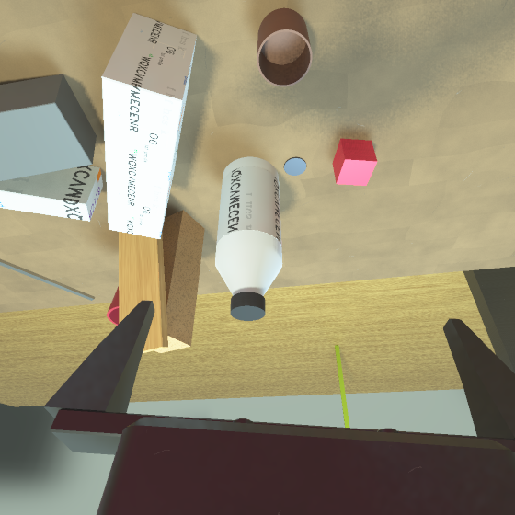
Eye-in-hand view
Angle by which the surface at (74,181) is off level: 90 deg
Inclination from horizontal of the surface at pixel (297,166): 0 deg
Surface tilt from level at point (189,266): 90 deg
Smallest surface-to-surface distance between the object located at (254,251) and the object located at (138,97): 0.052 meters
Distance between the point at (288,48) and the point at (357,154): 0.114 meters
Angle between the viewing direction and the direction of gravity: 56 deg
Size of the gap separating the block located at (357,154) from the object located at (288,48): 0.092 meters
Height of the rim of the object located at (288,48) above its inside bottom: 0.029 meters
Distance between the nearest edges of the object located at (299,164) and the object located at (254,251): 0.008 meters
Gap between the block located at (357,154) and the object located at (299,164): 0.028 meters
